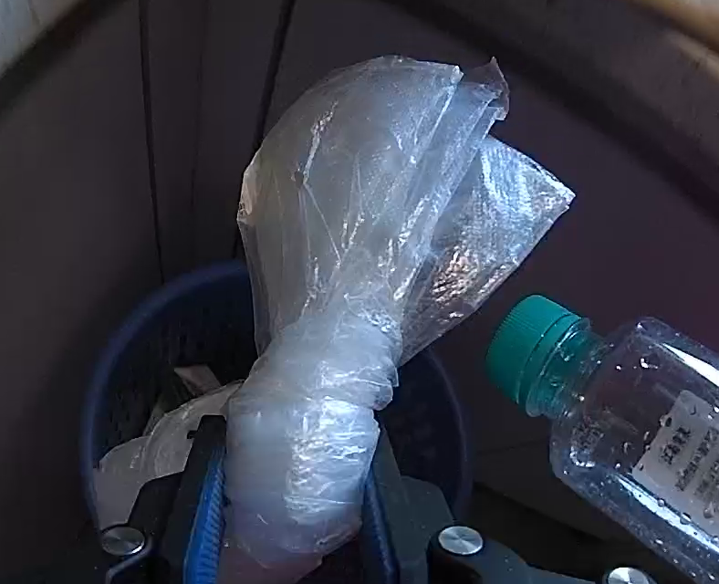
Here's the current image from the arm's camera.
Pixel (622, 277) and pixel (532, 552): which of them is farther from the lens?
pixel (532, 552)
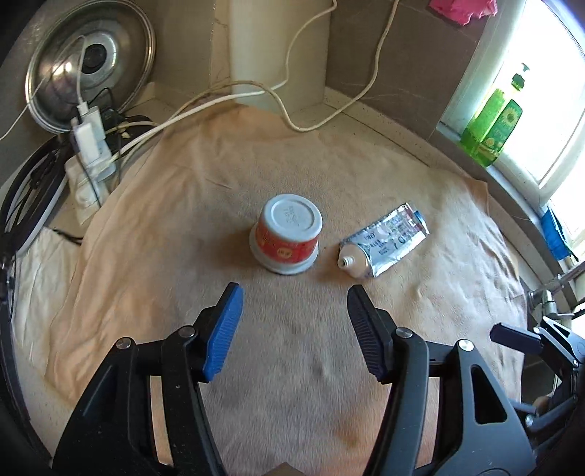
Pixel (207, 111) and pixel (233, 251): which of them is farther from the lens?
pixel (207, 111)
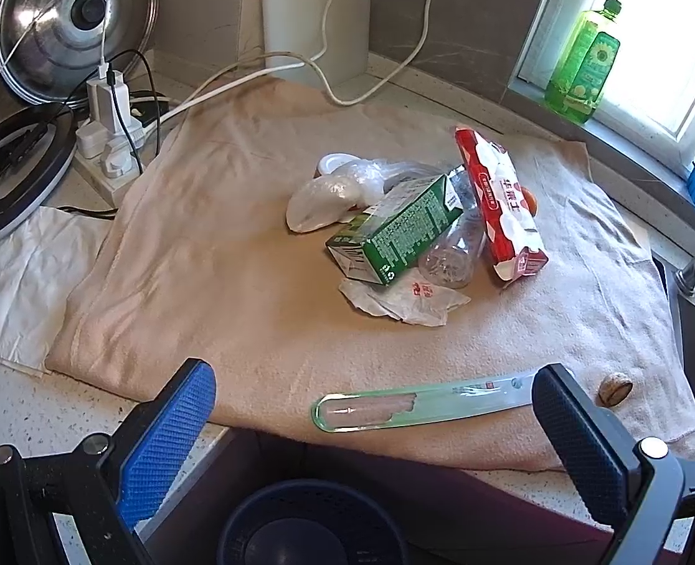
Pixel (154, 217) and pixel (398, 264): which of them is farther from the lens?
pixel (154, 217)
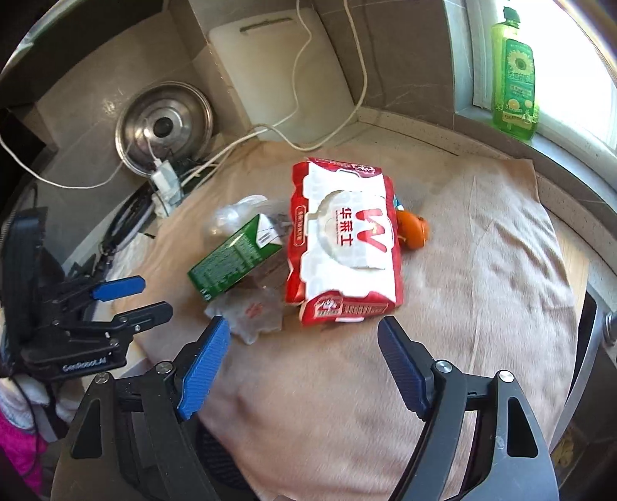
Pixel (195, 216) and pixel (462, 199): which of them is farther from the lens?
pixel (195, 216)
